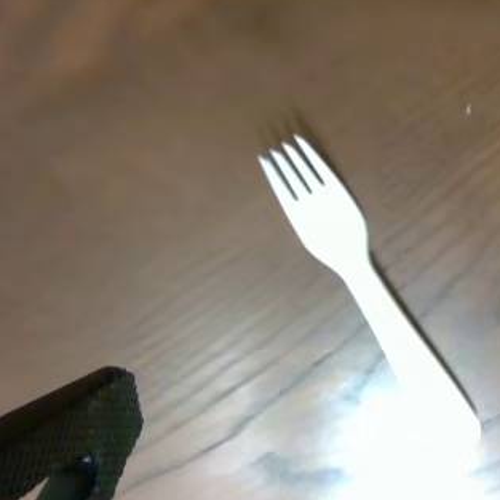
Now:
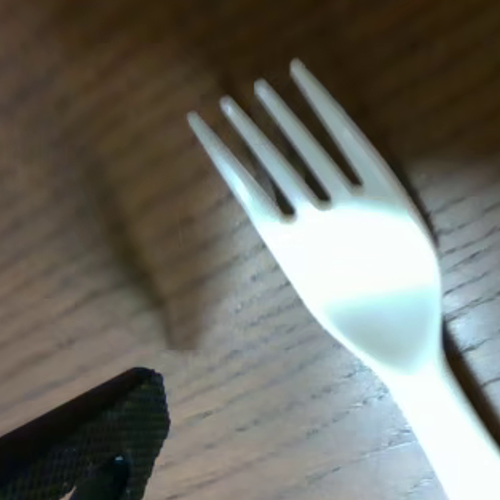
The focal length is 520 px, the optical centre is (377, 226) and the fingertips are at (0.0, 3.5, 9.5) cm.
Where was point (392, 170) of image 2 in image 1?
[338, 178]
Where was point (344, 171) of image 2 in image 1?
[318, 178]
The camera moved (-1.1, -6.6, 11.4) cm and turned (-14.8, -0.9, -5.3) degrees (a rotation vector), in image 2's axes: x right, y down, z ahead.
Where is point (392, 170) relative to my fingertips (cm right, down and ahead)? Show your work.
In image 1: (338, 178)
Lens distortion: small
With the camera's turn undone = (338, 178) rotated by (14.8, 0.9, 5.3) degrees = (355, 33)
Shift in y = 33 - 170 = -137 px
Pixels from centre = 33 - 226 = -193 px
Depth = (focal length × move down - pixels from centre × move ahead) / shift = (520 × (-6.6) - (-193) × 11.4) / (-137) = (-3432 - (-2200.2)) / (-137) = -1231.8 / (-137) = 9.0 cm
Right of the camera = (x - centre x) × depth / focal length = (392 - 377) × 9.0 / 520 = 0.3 cm
Down from the camera = (y - centre y) × depth / focal length = (170 - 226) × 9.0 / 520 = -1.0 cm
Offset = (right, down, depth) - fingertips = (0.3, -1.0, 9.0) - (0.0, 3.5, 9.5) = (0.3, -4.5, -0.5) cm
Between the fingers? no
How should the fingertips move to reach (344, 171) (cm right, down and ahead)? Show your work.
In image 1: (318, 178)
Lens distortion: small
With the camera's turn undone = (318, 178) rotated by (14.8, 0.9, 5.3) degrees = (334, 31)
Shift in y = 31 - 171 = -140 px
Pixels from centre = 31 - 226 = -195 px
Depth = (focal length × move down - pixels from centre × move ahead) / shift = (520 × (-6.6) - (-195) × 11.4) / (-140) = (-3432 - (-2223)) / (-140) = -1209 / (-140) = 8.6 cm
Right of the camera = (x - centre x) × depth / focal length = (344 - 377) × 8.6 / 520 = -0.5 cm
Down from the camera = (y - centre y) × depth / focal length = (171 - 226) × 8.6 / 520 = -0.9 cm
Offset = (right, down, depth) - fingertips = (-0.5, -0.9, 8.6) - (0.0, 3.5, 9.5) = (-0.5, -4.4, -0.9) cm
Between the fingers? no
